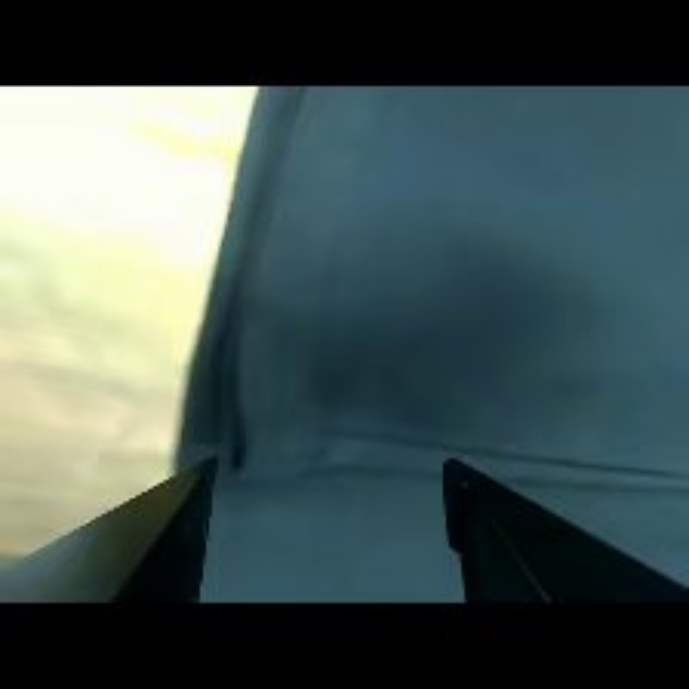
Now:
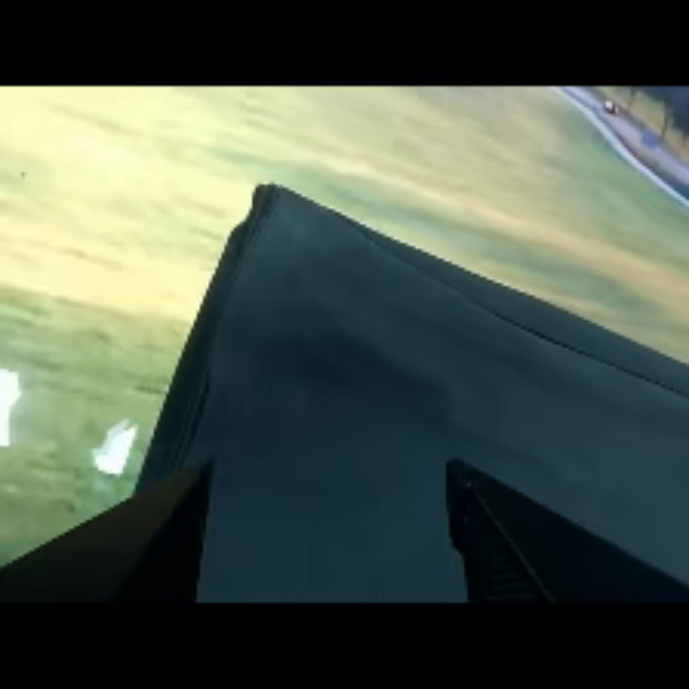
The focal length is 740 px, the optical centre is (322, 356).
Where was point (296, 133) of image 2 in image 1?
out of view
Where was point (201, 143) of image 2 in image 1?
out of view
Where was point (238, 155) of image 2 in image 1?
out of view
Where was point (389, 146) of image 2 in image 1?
out of view
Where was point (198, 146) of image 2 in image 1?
out of view
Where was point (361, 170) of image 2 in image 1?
out of view
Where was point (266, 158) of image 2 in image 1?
out of view
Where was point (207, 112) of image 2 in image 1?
out of view
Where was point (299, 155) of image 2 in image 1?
out of view
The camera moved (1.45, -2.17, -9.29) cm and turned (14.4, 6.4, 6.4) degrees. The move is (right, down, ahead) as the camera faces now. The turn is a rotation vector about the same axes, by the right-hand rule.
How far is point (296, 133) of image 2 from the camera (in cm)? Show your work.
Same point in image 1: out of view, so can't triangulate
Depth by eye ≈ 30.1 cm
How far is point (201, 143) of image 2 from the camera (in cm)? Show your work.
Same point in image 1: out of view, so can't triangulate
Depth by eye ≈ 29.0 cm
